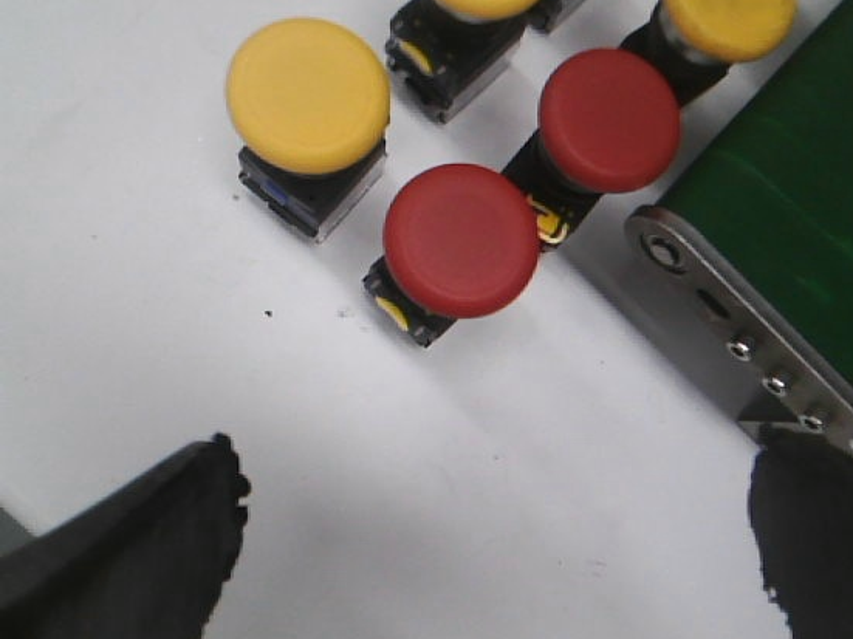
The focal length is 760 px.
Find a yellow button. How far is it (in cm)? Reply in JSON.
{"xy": [307, 87], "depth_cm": 18.0}
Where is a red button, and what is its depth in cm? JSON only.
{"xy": [462, 246], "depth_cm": 18.2}
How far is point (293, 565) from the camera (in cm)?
23.5
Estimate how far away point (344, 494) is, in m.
0.241
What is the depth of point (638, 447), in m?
0.263
